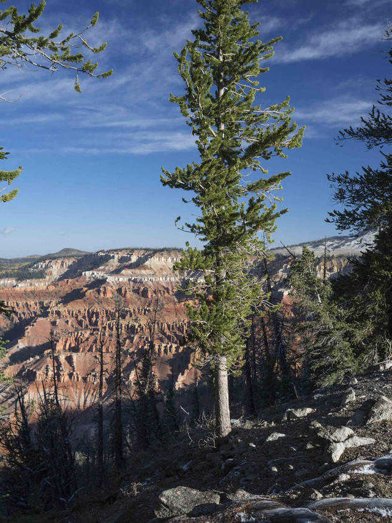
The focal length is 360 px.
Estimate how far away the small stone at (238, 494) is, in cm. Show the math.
Endpoints: (227, 499), (255, 495)
Real size: about 37.4 cm
Size in pixels = sqrt((255 - 227)^2 + (499 - 495)^2) = 28 px
Distance = focal length * real size / size in pixels = 360 * 37.4 / 28 = 480.9 cm
